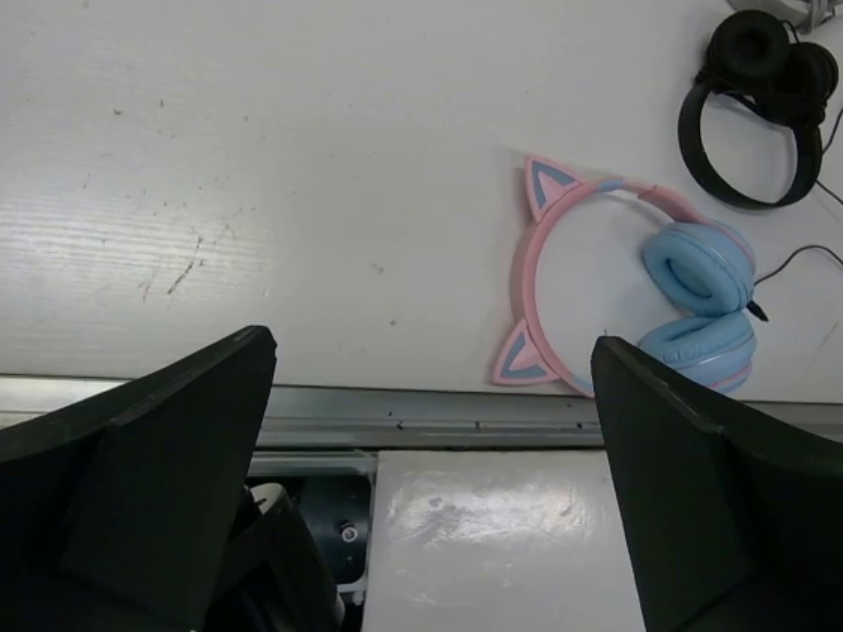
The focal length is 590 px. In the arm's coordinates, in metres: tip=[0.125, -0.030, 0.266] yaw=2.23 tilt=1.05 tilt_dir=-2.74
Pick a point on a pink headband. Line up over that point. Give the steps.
Pink headband: at (555, 188)
Spot straight below the gripper: (286, 341)
Offset right in the picture ≈ 0.188 m
Offset up in the picture ≈ 0.116 m
Picture right, in the arm's axes = (cos(yaw), sin(yaw)) = (cos(2.23), sin(2.23)) = (-0.612, 0.790)
Picture up, in the arm's axes = (-sin(yaw), cos(yaw)) = (-0.790, -0.612)
Move = offset right × picture right + offset up × picture up = 0.188 × (-0.612, 0.790) + 0.116 × (-0.790, -0.612) = (-0.207, 0.078) m
New position = tip + move = (0.125, -0.030) + (-0.207, 0.078) = (-0.082, 0.048) m
Distance to move = √((-0.207)² + 0.078²) = 0.221 m
Already lined up (within 0.02 m)? 0.221 ≥ 0.02, so no
